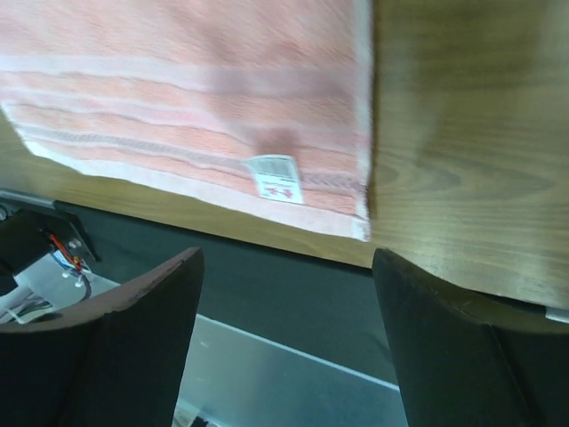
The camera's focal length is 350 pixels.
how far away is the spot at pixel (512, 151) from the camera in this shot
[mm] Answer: Depth: 157 mm.
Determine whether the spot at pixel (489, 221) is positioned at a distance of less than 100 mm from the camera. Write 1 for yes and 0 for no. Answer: 0
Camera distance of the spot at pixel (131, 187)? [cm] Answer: I'd estimate 33.4 cm.
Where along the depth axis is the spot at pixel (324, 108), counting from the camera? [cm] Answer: Looks like 18.4 cm.
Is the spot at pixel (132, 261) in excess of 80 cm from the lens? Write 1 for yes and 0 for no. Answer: 0
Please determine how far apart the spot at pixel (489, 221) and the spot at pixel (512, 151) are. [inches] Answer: 1.7 in
